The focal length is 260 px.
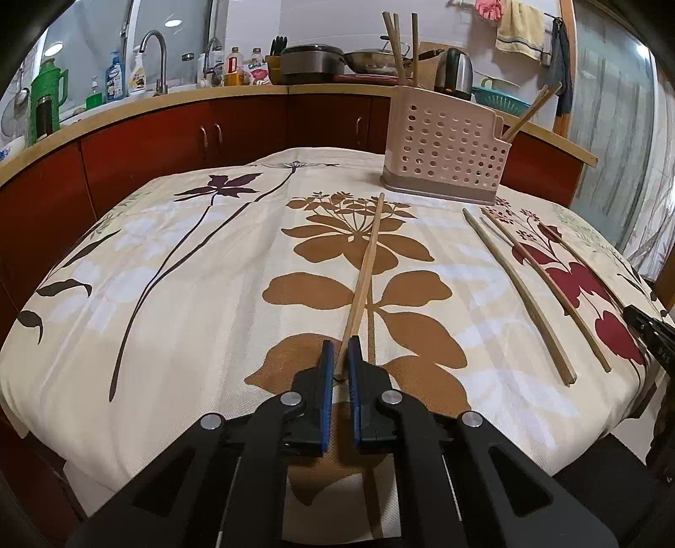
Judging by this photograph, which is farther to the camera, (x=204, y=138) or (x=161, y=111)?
(x=204, y=138)

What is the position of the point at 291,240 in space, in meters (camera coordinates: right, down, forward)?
(-0.040, -0.035, 0.212)

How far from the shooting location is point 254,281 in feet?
0.55

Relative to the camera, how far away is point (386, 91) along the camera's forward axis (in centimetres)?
65.5

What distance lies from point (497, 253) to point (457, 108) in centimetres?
19.1

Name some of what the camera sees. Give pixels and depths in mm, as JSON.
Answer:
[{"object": "chopstick", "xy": [365, 269], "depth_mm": 183}, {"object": "holder", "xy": [443, 155], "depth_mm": 291}, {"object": "desk", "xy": [168, 295], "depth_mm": 152}]

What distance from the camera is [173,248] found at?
0.647 feet

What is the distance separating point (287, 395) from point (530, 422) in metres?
0.13

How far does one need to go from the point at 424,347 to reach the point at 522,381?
6.8 centimetres

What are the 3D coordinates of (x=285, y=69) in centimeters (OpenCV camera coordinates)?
(-23.9, -95.2, 83.7)

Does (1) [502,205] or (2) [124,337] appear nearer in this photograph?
(2) [124,337]

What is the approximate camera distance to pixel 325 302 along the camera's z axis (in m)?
0.16

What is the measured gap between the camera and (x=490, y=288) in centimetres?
18.1

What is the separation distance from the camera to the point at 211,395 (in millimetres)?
104

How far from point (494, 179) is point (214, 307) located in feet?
1.28

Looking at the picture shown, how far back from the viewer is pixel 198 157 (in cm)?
62.0

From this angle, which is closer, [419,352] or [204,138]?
[419,352]

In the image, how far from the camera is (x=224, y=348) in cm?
12.6
